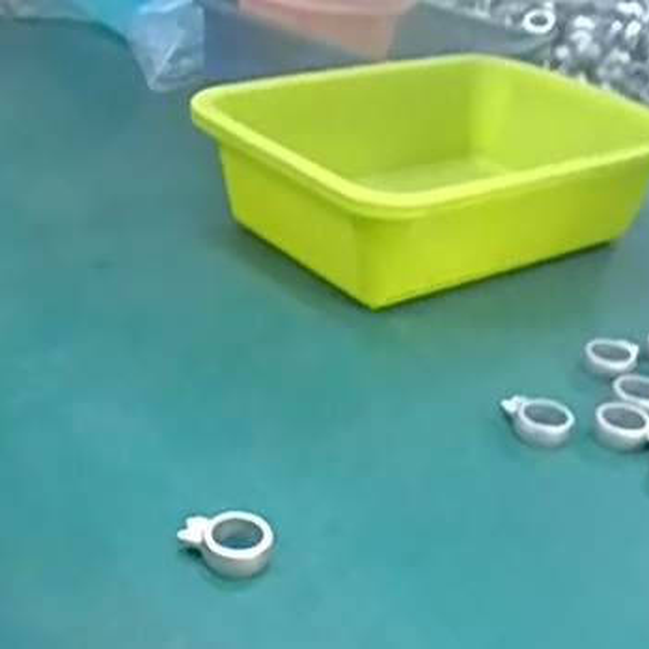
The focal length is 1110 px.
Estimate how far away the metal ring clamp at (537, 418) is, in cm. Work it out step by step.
Edge pixels: (502, 411), (575, 419)
Physical span ≈ 3.3 cm
Span in the image = √((575 − 502)² + (419 − 411)²) = 73 px
Depth = focal length × physical span / span in the image = 1110 × 3.3 / 73 = 50.2 cm
